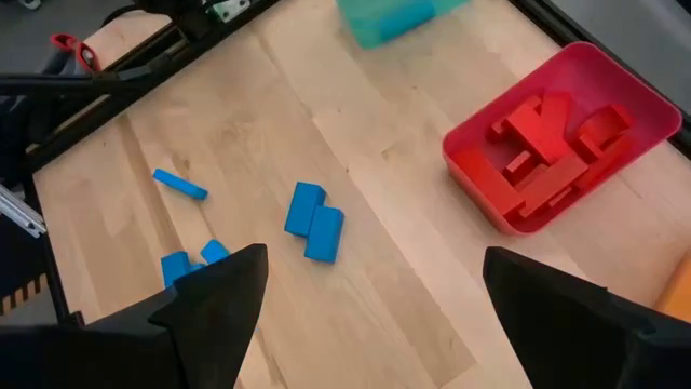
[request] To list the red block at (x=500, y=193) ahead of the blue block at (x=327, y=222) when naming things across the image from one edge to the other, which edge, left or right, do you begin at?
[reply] Right
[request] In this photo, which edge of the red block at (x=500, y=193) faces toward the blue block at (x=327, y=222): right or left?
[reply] Left
